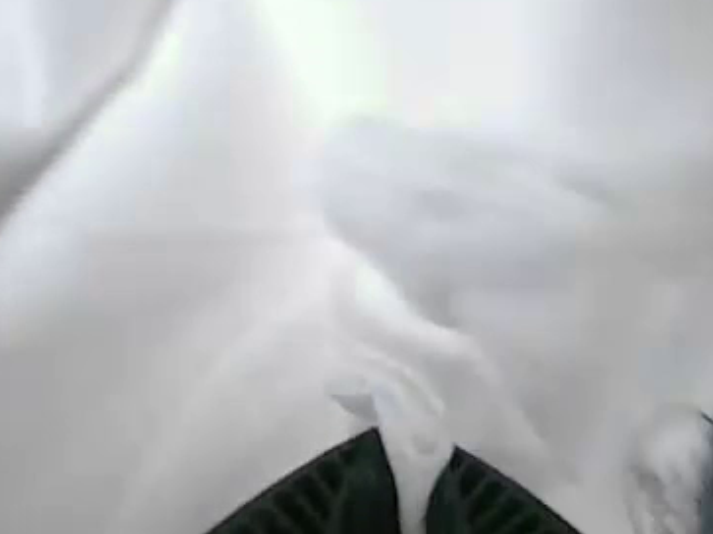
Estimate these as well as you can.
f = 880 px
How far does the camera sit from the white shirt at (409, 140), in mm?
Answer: 135
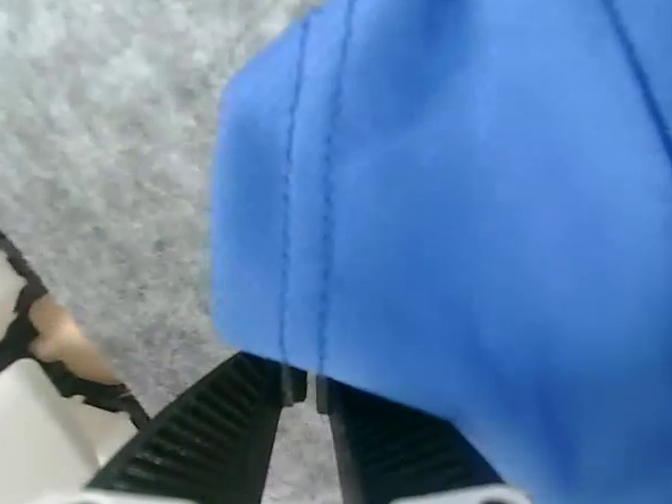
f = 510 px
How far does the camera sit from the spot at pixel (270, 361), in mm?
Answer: 119
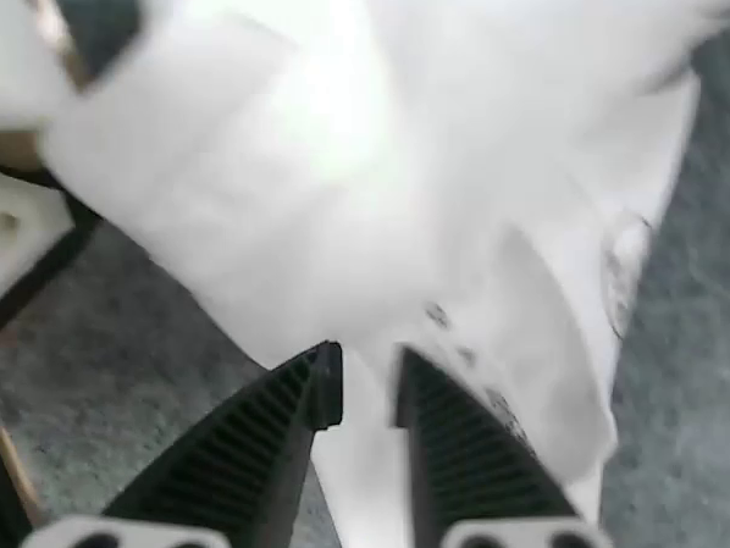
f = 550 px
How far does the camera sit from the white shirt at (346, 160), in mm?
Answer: 140
